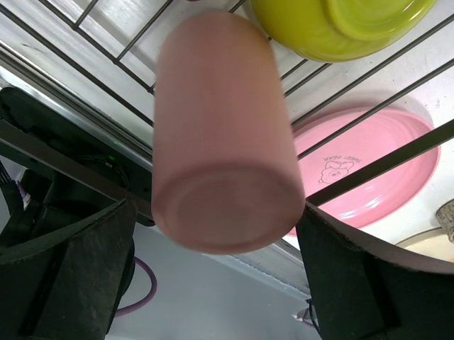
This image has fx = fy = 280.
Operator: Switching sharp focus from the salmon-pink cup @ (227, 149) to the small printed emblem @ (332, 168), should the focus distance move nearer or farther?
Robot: farther
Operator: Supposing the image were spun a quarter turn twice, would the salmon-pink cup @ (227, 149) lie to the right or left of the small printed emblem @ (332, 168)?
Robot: right
